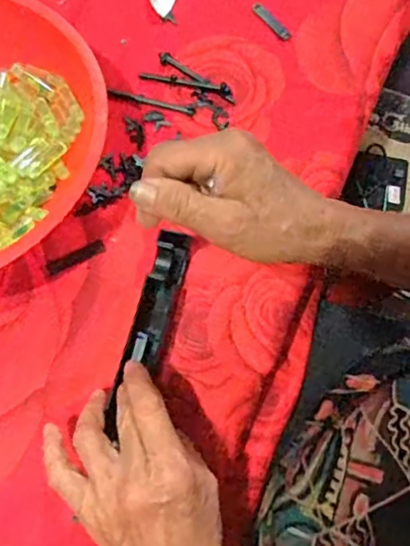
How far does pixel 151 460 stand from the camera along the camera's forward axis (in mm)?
318

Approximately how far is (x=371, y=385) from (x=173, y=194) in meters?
0.216

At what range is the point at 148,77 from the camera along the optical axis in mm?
483

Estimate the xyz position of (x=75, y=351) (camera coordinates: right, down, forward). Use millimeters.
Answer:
(-92, 55, 409)

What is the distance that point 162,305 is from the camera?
0.425 m

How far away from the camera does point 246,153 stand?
293 mm

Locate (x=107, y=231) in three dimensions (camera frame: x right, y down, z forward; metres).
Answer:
(-0.076, -0.033, 0.440)

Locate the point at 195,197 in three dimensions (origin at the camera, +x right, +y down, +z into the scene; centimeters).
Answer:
(-0.5, -4.0, 29.7)

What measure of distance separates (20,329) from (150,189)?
0.174 metres

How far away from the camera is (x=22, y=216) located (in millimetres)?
404

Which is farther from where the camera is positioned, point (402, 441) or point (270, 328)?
point (270, 328)

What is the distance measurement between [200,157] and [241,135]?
0.025 m

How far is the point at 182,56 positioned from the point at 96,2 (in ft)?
0.354

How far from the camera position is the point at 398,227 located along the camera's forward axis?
323mm

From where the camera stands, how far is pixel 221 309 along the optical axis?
42.9 centimetres

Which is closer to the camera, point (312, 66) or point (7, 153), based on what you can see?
point (7, 153)

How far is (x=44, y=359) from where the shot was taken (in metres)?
0.405

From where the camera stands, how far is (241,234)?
0.294 m

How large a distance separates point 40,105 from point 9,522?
11.55 inches

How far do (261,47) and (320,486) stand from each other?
364mm

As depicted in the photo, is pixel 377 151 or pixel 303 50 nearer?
pixel 303 50

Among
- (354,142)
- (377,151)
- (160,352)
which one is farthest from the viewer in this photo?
(377,151)

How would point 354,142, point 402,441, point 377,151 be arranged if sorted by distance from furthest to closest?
point 377,151 > point 354,142 > point 402,441
